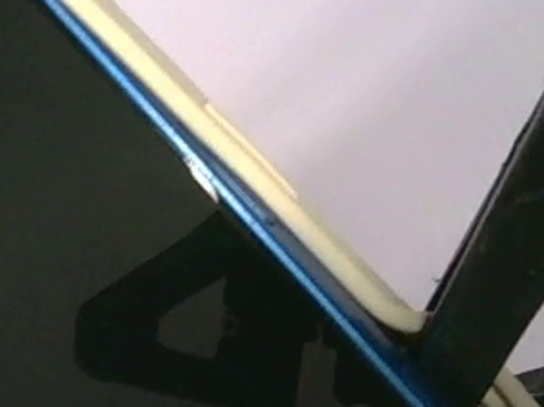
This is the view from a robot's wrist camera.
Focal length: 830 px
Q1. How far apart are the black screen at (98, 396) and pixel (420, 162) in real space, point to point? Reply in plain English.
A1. approx 393 mm

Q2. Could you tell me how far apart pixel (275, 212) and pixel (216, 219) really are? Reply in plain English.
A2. ~8 mm

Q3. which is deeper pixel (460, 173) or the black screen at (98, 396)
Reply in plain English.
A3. My answer is pixel (460, 173).

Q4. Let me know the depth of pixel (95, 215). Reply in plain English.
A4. Roughly 108 mm.

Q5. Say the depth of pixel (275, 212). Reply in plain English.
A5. The camera is 105 mm from pixel (275, 212).

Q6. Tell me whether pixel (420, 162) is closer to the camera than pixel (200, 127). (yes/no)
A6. No

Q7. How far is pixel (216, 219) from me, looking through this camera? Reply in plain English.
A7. Pixel (216, 219) sits about 104 mm away.

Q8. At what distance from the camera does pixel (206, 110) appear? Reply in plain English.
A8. 107 mm or so.

